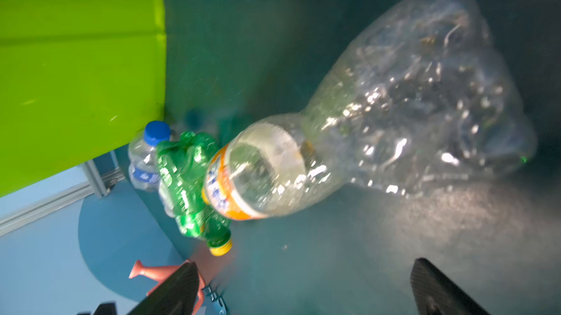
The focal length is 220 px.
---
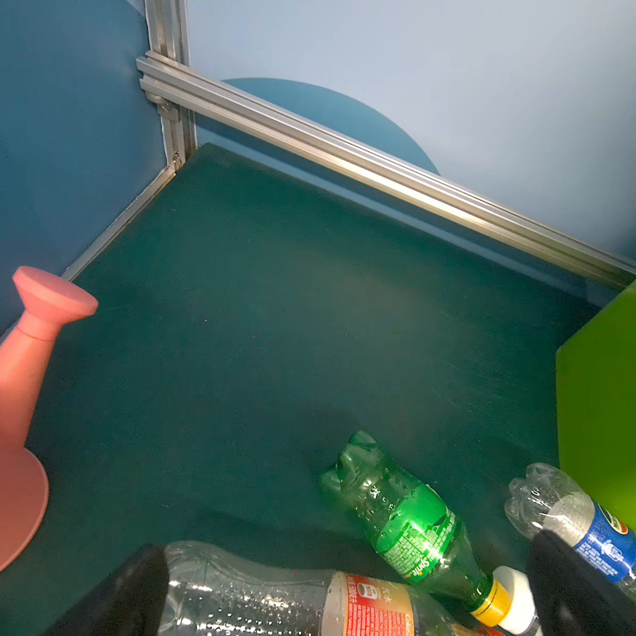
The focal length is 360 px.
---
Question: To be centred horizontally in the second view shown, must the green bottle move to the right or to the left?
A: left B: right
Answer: A

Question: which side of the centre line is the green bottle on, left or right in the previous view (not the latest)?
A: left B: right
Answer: A

